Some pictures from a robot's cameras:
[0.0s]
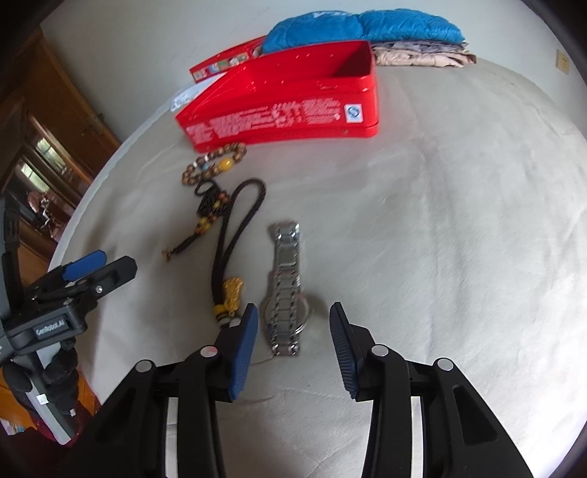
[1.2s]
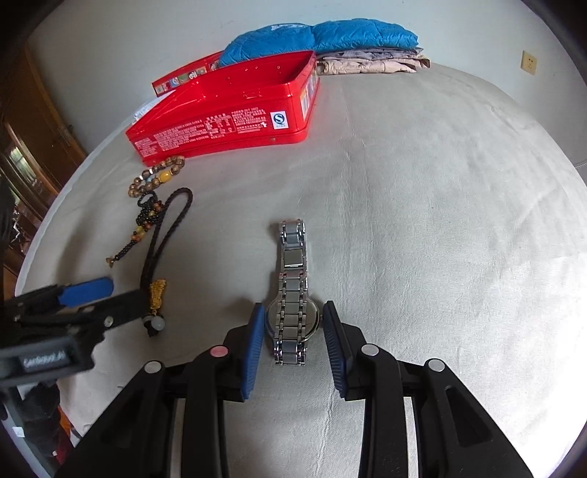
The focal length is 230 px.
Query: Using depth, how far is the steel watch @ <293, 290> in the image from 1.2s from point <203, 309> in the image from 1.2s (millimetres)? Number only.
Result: 63
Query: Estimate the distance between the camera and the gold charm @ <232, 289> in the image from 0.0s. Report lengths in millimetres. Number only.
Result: 157
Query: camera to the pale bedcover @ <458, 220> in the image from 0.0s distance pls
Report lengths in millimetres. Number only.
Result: 134
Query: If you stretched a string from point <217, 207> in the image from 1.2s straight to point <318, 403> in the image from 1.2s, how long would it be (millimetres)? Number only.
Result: 167
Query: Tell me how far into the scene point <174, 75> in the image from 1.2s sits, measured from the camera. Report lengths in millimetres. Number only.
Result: 453
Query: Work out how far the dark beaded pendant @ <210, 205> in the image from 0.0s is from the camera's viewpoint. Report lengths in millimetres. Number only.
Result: 201
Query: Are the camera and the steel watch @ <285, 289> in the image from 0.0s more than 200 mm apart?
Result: no
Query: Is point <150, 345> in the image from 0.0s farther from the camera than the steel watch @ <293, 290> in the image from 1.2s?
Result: yes
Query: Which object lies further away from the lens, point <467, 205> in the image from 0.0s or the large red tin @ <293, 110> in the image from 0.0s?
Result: large red tin @ <293, 110> in the image from 0.0s
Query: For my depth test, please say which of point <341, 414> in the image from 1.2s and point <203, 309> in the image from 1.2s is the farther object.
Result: point <203, 309> in the image from 1.2s
